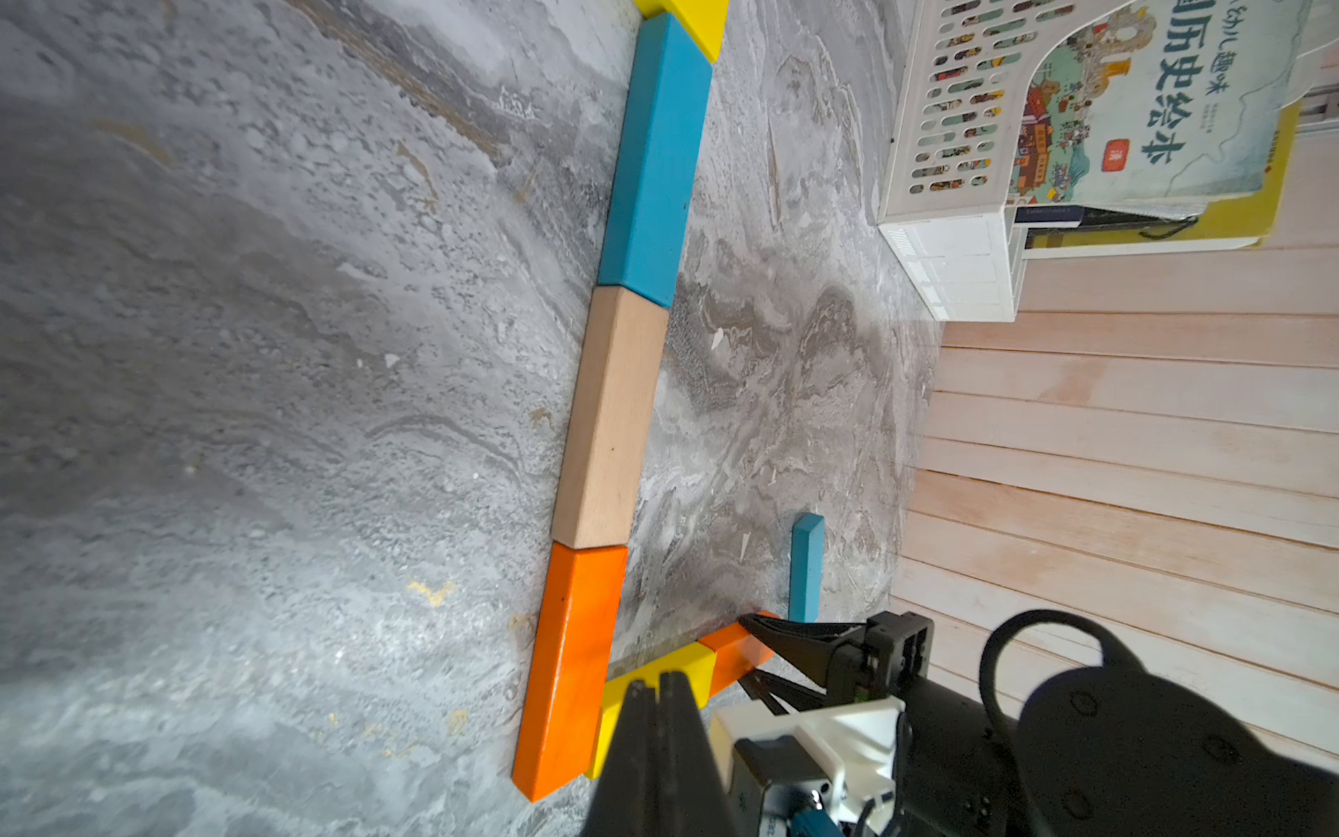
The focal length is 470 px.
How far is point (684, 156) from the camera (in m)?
0.179
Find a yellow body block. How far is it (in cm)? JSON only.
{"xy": [694, 658], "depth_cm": 25.0}
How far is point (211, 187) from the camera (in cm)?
9.5
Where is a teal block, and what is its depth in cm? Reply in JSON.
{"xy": [671, 68], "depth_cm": 16.8}
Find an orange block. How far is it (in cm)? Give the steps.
Position in the image: (574, 637)
Opposite edges: (548, 794), (590, 549)
Apparent size = √((590 - 548)² + (794 - 549)²) = 249 px
Real size ≈ 8.9 cm
Depth = focal length · real size / apparent size = 470 · 8.9 / 249 = 16.8 cm
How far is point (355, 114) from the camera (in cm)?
11.1
